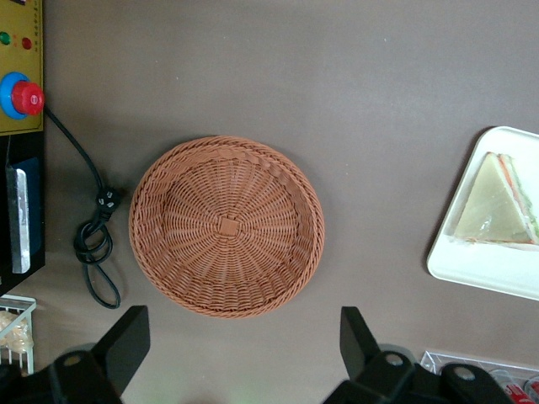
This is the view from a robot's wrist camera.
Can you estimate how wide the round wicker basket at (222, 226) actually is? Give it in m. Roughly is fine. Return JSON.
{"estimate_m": 0.29}
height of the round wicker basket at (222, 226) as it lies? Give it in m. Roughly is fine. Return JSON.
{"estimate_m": 0.06}
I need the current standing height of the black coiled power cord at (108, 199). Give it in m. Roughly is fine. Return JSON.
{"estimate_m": 0.03}
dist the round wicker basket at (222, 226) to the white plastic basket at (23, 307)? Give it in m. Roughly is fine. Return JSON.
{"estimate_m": 0.39}
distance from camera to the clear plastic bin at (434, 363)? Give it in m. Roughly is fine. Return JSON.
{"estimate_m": 0.62}
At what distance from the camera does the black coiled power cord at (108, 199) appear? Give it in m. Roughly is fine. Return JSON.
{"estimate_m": 0.50}
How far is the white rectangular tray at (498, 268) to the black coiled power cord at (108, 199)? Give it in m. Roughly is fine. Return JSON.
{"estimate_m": 0.67}
